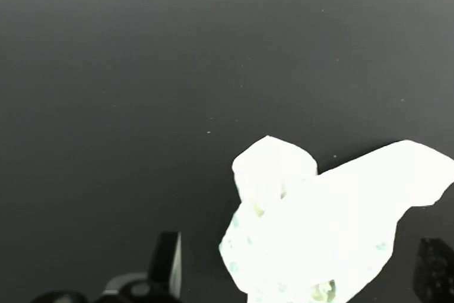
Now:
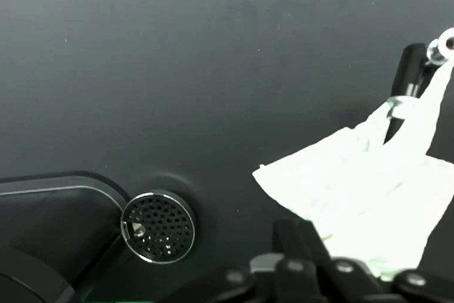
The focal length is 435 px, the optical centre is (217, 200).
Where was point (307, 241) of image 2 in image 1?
on the gripper
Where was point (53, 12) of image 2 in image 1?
[3, 192]
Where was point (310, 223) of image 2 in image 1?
moved
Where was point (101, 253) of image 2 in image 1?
out of view
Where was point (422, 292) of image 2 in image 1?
on the gripper
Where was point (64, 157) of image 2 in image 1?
out of view
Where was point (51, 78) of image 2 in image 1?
out of view
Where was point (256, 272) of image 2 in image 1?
on the gripper
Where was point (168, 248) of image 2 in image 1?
out of view
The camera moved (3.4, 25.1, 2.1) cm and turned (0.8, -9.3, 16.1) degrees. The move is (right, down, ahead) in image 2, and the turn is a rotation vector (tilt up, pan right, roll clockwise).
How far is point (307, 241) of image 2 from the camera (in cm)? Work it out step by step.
Match in image 1: it moves with the camera, so can't triangulate
Estimated depth ≈ 14.7 cm
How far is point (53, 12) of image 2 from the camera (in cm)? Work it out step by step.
Match in image 1: (3, 192)
Lens distortion: small
Without the rotation = (3, 192) rotated by (-0.8, 9.3, -16.1) degrees = (90, 245)
Disparity in y = 245 - 12 = 233 px
Pixels from centre = 245 - 200 = 45 px
Depth = (focal length · move down - pixels from centre · move ahead) / disparity = (435 · 25.1 - 45 · 2.1) / 233 = (10918.5 - 94.5) / 233 = 10824 / 233 = 46.5 cm
